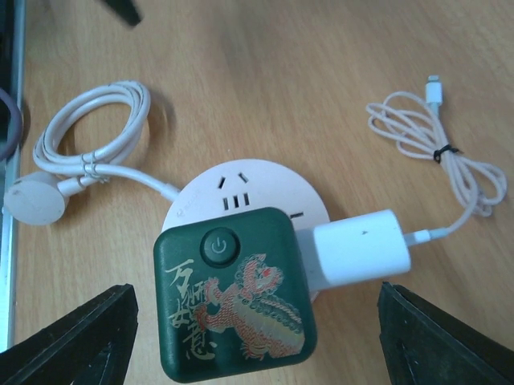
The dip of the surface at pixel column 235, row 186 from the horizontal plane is 1 deg.
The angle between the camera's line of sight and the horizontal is 67 deg.
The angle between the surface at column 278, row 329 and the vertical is 87 deg.
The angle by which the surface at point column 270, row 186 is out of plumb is 89 deg.
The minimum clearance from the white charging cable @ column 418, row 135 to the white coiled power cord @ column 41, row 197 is 0.131 m.
